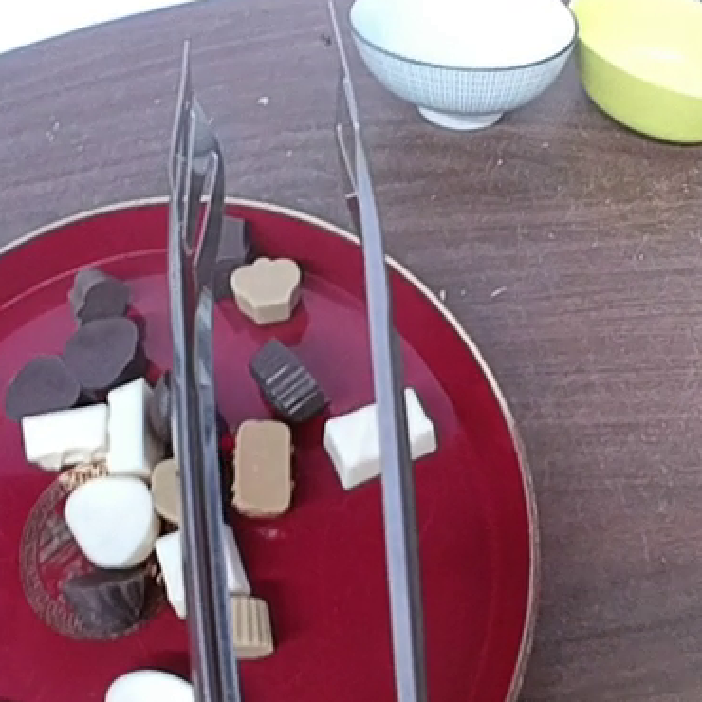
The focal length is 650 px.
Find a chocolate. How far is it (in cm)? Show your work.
Position in the image: (287, 386)
Opposite edges: (260, 350), (310, 416)
Apparent span = sqrt((310 - 260)**2 + (416 - 350)**2) = 83 px
Actual span ~ 3.0 cm
Distance from the camera = focal length * actual span / apparent span = 650 * 3.0 / 83 = 23.5 cm
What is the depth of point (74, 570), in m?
0.22
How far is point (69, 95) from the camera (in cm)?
37.5
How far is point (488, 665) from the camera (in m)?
0.18
